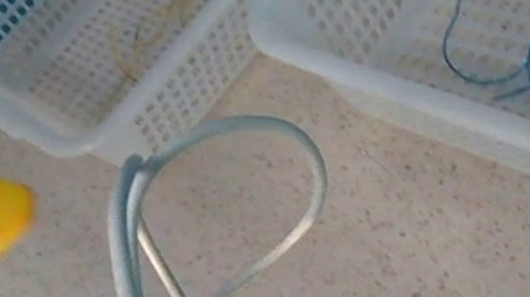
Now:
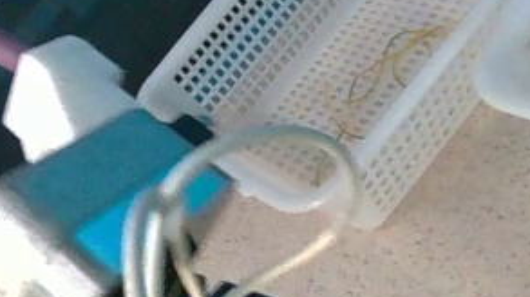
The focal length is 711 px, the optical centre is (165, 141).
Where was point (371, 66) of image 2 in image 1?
[159, 10]
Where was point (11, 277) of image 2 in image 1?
moved
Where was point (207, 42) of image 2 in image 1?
out of view
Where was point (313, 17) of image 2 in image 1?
out of view
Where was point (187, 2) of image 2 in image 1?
out of view
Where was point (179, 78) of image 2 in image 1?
out of view
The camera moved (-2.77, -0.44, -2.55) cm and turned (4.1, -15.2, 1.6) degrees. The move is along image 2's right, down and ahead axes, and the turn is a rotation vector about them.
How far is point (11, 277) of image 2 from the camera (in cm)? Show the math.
Same point in image 1: it moved, so can't triangulate
Depth: about 11.4 cm
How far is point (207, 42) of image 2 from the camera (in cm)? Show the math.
Same point in image 1: out of view, so can't triangulate
Depth: about 65.2 cm
